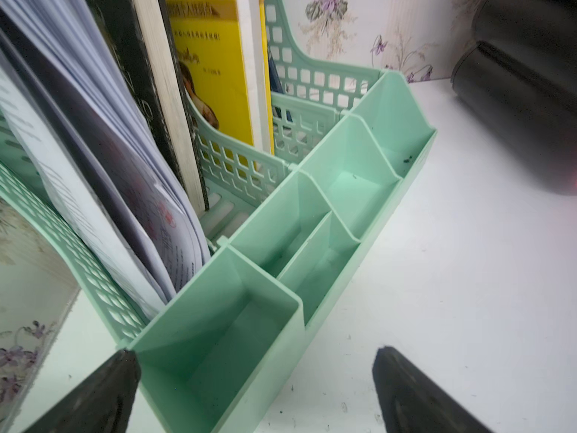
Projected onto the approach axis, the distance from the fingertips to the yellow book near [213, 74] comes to 9 inches.
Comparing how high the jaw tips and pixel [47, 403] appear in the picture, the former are higher.
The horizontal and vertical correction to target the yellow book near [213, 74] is 2 inches to the left and 4 inches up.
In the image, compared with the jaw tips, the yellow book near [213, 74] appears higher.
